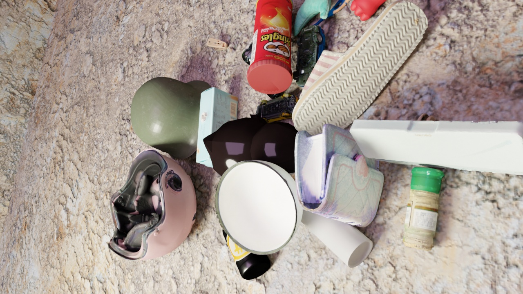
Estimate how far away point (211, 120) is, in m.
0.828
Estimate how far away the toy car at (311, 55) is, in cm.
72.3
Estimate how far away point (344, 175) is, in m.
0.515
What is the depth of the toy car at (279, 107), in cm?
76.8
